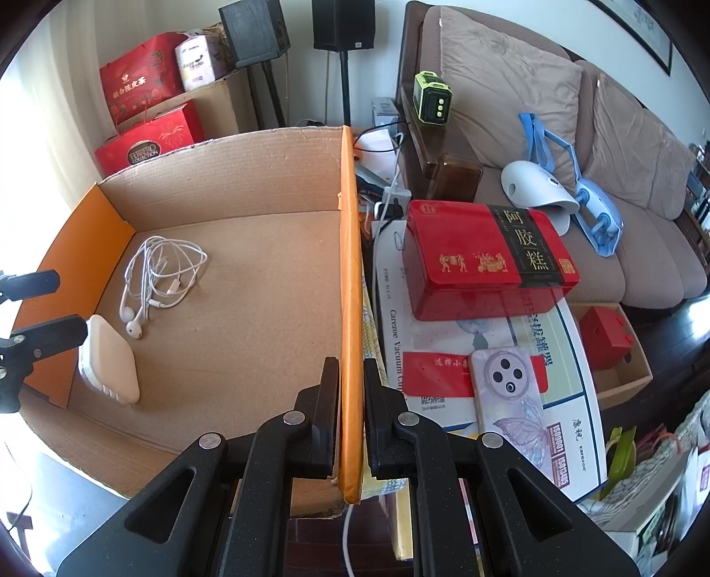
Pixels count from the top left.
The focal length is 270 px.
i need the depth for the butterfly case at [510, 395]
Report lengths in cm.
~22.3 cm.

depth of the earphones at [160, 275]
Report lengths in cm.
~22.0 cm.

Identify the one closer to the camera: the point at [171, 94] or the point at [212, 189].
The point at [212, 189].

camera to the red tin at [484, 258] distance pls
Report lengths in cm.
~24.1 cm.

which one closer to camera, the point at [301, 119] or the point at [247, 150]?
The point at [247, 150].

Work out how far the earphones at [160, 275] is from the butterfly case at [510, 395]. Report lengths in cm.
~36.4 cm.

